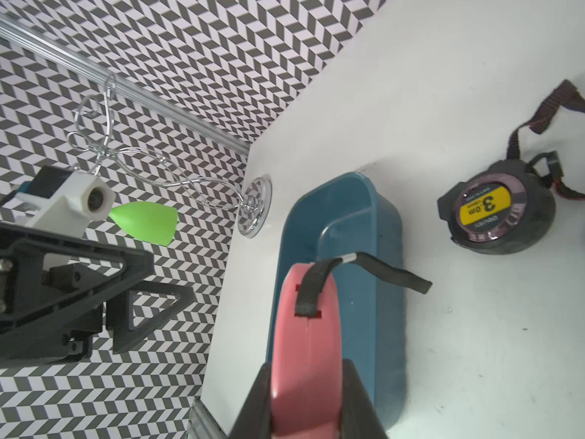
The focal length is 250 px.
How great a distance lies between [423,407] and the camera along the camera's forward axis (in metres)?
0.076

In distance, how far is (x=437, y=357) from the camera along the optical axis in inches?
8.15

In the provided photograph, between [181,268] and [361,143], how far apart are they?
0.549 meters

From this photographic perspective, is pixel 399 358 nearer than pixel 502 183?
No

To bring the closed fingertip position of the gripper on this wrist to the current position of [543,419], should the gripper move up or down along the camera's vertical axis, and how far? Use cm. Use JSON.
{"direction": "down", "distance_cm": 6.4}

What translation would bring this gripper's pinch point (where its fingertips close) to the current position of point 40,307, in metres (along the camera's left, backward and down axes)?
(0.131, -0.030, -0.010)

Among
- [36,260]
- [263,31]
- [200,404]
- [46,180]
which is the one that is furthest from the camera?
[200,404]

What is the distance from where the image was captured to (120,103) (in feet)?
2.067

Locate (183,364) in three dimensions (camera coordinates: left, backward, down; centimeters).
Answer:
(27.4, -59.8, 34.1)

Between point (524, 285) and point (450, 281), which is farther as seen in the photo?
point (450, 281)

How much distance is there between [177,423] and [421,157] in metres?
0.722

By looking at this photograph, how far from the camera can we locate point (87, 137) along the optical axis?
0.570m

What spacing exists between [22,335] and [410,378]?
0.597 feet

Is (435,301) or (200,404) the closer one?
(435,301)

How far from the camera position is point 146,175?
64.7 centimetres

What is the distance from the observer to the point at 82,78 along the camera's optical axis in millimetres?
587

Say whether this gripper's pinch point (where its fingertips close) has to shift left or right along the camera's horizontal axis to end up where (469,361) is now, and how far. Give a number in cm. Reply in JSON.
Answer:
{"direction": "right", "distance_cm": 13.8}

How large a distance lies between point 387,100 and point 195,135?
578mm

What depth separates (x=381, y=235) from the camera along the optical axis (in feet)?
0.723

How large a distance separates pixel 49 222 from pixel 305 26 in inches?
19.47

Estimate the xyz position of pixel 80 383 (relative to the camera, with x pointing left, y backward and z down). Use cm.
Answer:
(44.0, -48.4, 31.7)

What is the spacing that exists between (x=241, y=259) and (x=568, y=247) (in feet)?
1.776

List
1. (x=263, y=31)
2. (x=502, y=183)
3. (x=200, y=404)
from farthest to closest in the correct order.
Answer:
(x=200, y=404)
(x=263, y=31)
(x=502, y=183)

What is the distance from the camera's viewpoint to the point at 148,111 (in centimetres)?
66.8

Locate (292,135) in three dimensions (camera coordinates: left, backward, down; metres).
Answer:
(-0.001, -0.554, -0.174)

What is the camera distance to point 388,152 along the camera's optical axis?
0.313 meters

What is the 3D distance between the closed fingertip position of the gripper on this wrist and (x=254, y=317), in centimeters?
39.7
